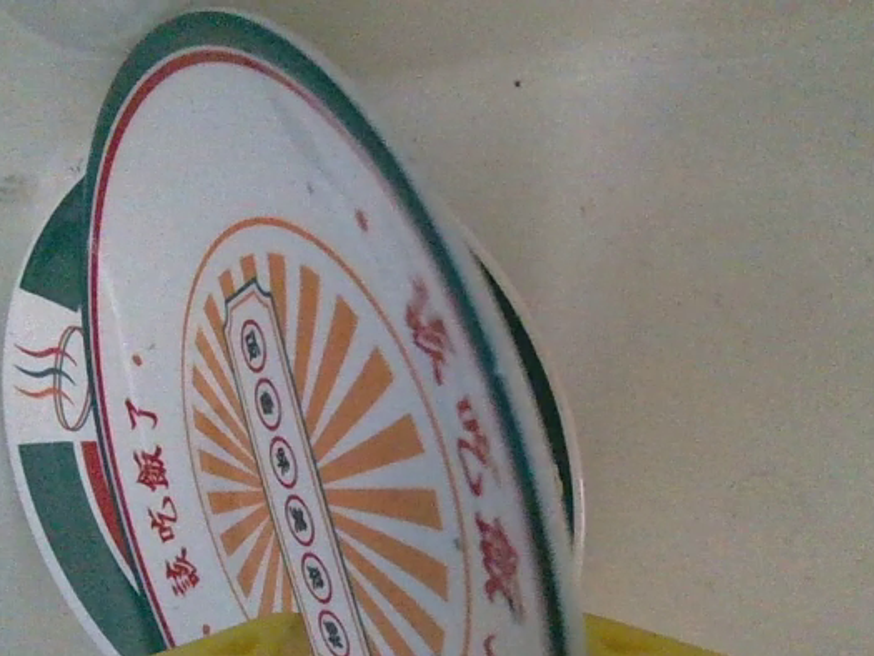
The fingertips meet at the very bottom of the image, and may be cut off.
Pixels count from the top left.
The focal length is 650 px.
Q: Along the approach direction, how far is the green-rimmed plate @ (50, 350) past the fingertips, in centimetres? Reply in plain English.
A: About 11.9 centimeters, forward only.
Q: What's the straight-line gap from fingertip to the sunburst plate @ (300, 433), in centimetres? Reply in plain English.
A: Approximately 6.6 centimeters.
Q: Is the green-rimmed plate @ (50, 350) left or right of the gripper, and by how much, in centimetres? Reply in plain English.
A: About 11.6 centimeters to the left.
